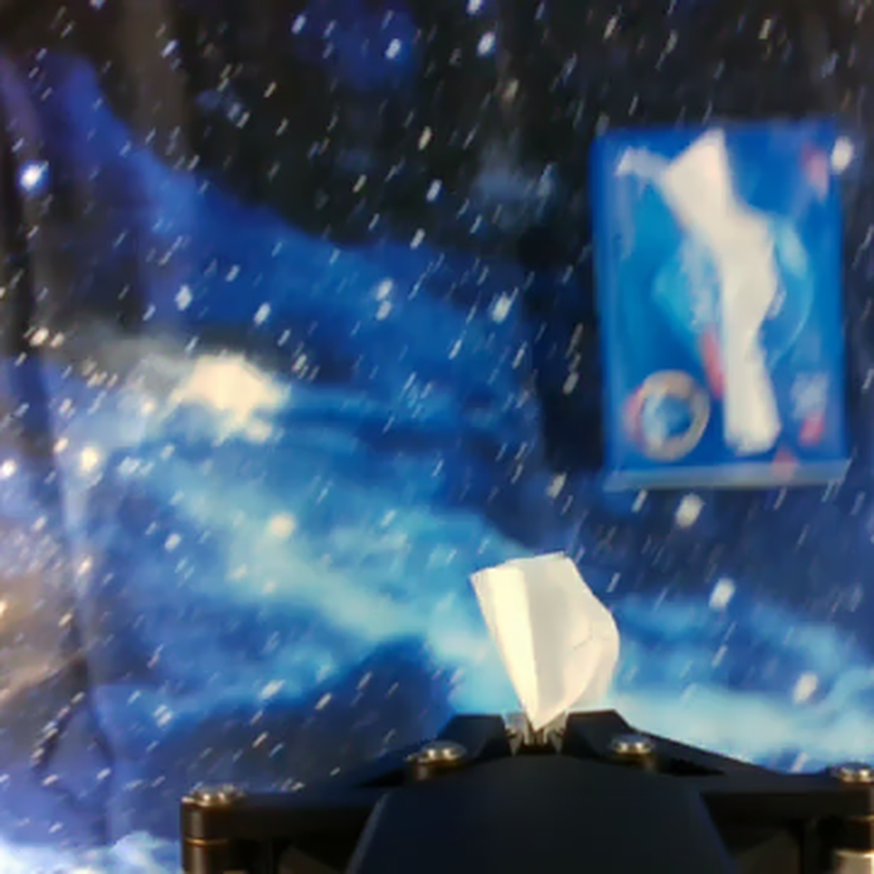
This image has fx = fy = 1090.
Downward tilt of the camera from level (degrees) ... 84°
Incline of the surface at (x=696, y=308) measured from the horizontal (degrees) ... 12°
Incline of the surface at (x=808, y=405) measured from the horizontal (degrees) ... 11°
